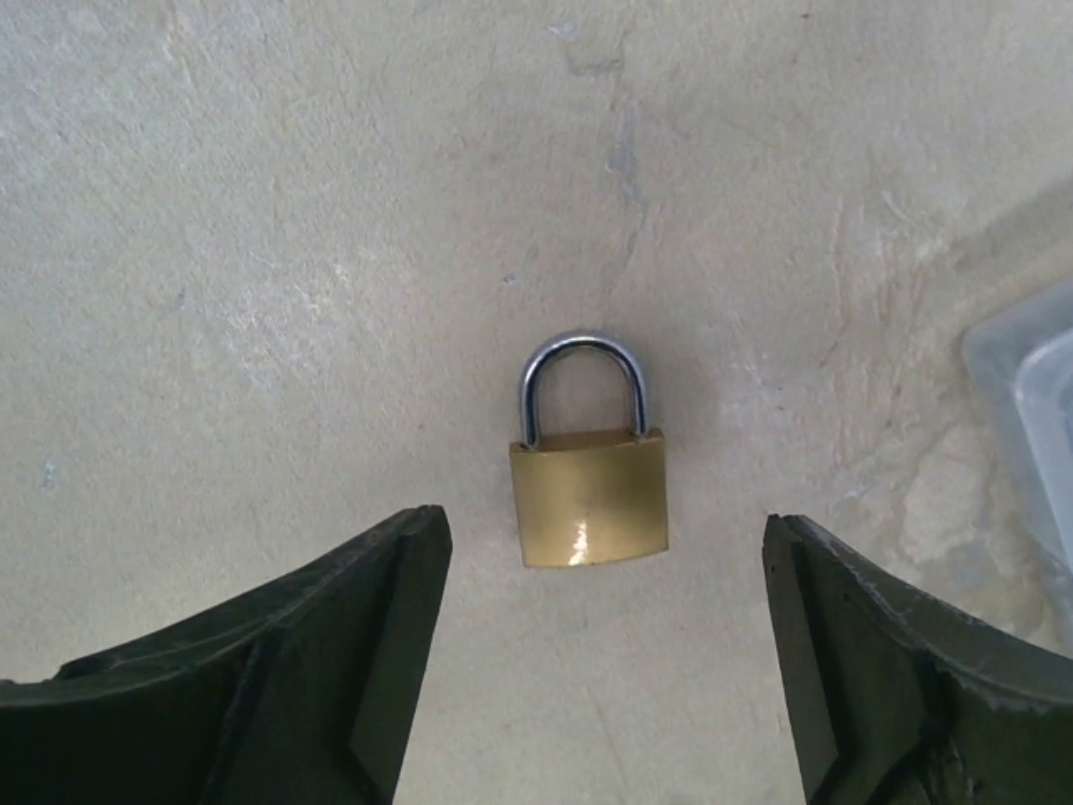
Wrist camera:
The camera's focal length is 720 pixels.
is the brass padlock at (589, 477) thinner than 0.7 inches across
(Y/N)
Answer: N
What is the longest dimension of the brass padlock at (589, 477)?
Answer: 2.2 inches
